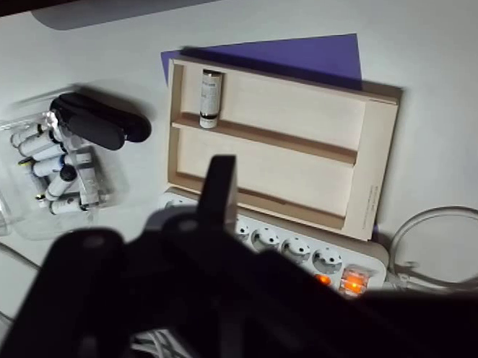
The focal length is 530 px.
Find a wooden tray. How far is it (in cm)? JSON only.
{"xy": [303, 131], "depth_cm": 66.5}
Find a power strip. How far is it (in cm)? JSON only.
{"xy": [345, 262], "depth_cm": 66.9}
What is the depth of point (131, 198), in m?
0.78
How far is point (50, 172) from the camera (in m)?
0.78
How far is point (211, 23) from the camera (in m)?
0.66
